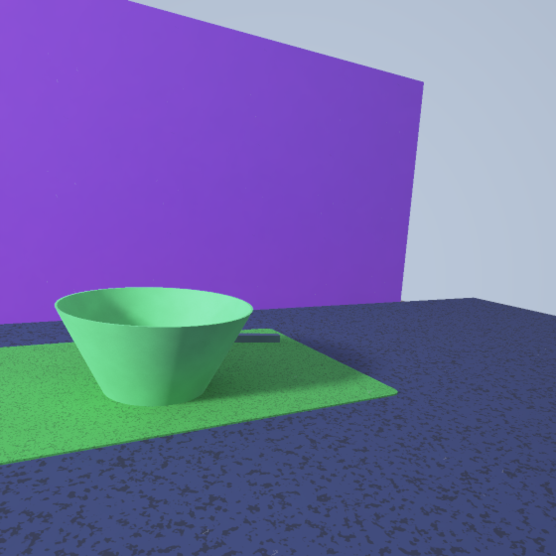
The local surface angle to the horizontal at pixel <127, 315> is 63 deg.
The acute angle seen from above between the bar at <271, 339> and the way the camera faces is 74 deg.
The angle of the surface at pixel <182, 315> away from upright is 27 deg.
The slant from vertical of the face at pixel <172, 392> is 27 deg.
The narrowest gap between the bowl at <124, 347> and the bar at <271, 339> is 107 millimeters.
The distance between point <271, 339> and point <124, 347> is 280 millimeters.
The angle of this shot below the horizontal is 8 deg.
